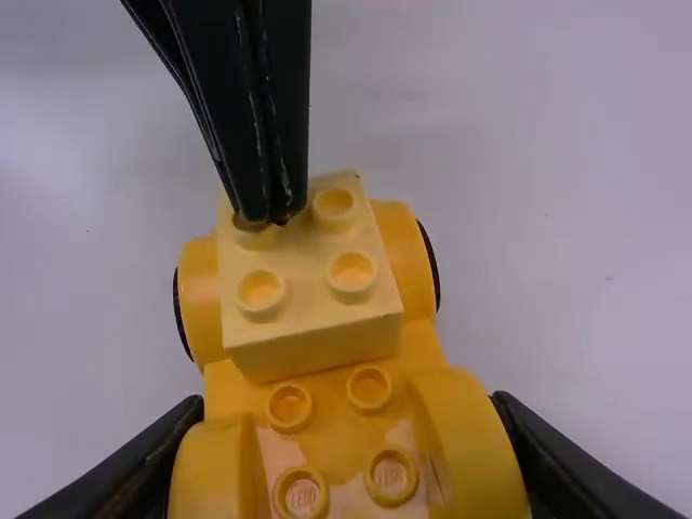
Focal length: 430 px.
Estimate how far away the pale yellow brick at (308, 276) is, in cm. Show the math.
Actual size ≈ 3.3 cm
Edges: (220, 296), (389, 258)
Apparent size = √((389 - 220)² + (296 - 258)²) = 173 px
Depth = focal length · actual size / apparent size = 430 · 3.3 / 173 = 8.2 cm
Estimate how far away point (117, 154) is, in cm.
16.4
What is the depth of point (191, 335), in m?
0.092
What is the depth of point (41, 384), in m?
0.110
